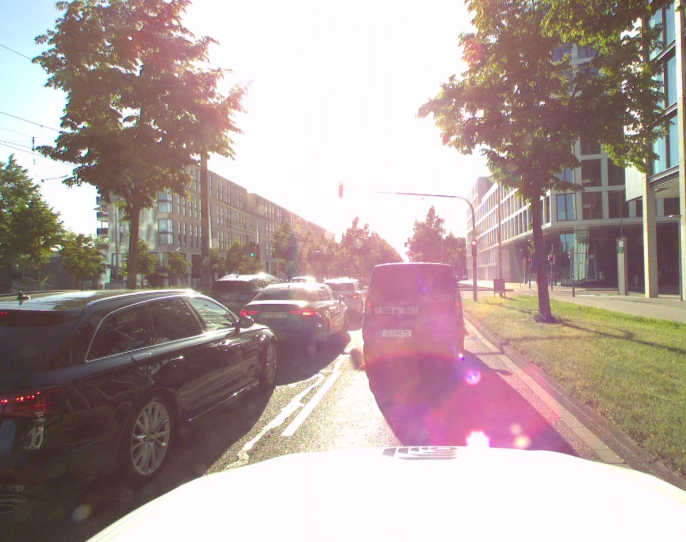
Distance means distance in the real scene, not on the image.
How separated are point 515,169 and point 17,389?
12.3m

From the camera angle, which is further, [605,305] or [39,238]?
[39,238]

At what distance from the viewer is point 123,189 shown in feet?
49.3

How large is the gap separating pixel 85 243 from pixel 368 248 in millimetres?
35441

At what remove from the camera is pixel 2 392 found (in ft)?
9.67

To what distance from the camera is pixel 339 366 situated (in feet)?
25.9

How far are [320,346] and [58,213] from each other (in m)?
22.9

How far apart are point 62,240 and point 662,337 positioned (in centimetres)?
2693

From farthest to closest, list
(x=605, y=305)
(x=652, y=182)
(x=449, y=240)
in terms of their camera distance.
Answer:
(x=449, y=240), (x=652, y=182), (x=605, y=305)

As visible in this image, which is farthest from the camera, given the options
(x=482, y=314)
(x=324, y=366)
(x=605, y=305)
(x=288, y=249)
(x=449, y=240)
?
(x=288, y=249)

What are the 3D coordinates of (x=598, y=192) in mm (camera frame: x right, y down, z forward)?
(27176, -8188, 44558)

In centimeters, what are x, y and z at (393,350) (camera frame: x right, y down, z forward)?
(90, 129, 750)

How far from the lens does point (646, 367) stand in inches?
245

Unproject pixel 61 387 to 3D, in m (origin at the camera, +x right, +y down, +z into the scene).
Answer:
(-1.68, 0.71, 3.12)

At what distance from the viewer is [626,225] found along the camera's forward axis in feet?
147

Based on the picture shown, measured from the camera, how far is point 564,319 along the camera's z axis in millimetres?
13716

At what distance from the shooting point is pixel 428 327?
739cm

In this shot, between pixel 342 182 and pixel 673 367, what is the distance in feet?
62.5

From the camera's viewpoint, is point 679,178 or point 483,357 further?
point 679,178

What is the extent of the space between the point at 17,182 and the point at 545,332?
135ft

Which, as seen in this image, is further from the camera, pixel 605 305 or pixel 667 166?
pixel 667 166

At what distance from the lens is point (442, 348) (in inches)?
289

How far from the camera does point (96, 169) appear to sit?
46.4ft
